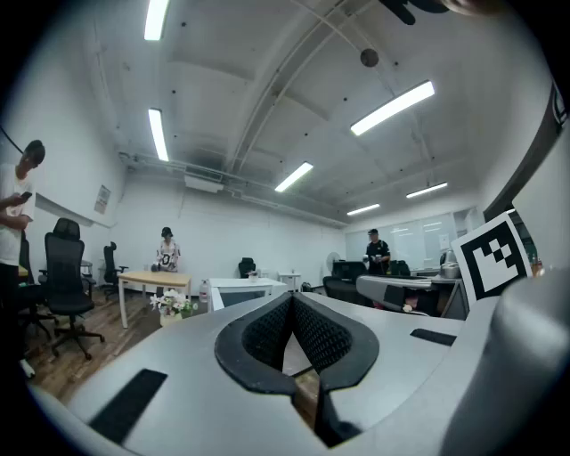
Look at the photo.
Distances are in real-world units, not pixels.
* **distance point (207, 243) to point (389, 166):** 5.87 meters
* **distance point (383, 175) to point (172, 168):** 6.49 meters
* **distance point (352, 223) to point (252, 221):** 4.68 meters
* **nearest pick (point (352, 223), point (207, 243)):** Point (207, 243)
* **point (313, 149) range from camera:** 3.04 meters
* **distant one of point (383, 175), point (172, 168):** Point (383, 175)
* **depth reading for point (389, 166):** 3.38 meters
